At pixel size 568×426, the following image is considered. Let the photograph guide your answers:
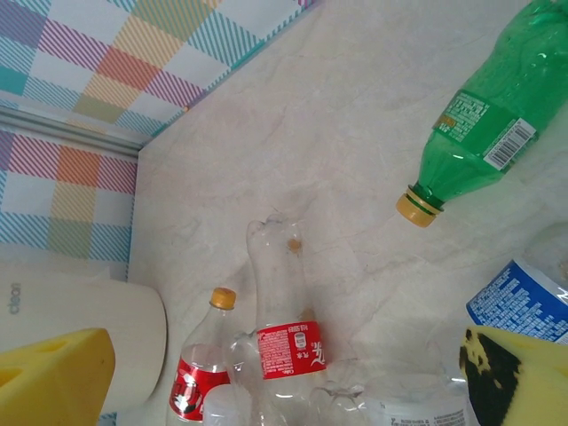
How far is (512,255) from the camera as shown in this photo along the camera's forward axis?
24.6 cm

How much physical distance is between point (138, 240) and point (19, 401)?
773mm

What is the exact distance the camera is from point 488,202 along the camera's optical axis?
26.3 cm

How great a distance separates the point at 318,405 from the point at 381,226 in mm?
176

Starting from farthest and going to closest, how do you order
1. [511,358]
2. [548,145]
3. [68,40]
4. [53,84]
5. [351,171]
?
[53,84] > [68,40] > [351,171] > [548,145] > [511,358]

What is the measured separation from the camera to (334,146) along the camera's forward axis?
0.389 metres

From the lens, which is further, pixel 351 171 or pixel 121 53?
pixel 121 53

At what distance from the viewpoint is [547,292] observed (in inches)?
7.13

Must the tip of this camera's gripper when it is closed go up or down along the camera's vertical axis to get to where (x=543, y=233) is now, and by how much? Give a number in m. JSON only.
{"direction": "up", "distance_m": 0.022}

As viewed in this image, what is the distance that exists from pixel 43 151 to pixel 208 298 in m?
0.563

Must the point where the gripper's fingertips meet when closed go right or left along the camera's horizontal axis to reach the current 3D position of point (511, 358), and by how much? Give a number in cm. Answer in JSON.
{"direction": "right", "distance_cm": 4.8}

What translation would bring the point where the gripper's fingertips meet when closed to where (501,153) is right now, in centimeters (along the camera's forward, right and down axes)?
(12.8, 14.1, -7.4)

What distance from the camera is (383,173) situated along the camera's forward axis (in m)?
0.336

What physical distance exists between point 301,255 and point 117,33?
1.473ft

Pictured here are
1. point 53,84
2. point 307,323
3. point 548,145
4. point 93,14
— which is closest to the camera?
point 548,145

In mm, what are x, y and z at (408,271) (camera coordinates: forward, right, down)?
(302, 112, 49)

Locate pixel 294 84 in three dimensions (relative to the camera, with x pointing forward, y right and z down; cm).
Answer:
(45.9, 1.9, -17.1)

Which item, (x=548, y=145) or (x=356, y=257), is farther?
(x=356, y=257)

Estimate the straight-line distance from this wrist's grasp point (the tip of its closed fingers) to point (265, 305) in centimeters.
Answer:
28.7

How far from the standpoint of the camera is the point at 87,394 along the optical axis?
3.24 inches

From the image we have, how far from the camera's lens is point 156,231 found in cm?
71.6

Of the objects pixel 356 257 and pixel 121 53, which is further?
pixel 121 53

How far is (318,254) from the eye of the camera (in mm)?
382

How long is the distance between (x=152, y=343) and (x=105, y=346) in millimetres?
555

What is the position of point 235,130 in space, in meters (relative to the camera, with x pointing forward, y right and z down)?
(0.549, -0.070, -0.132)

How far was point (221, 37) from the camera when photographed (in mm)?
546

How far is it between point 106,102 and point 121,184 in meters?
0.235
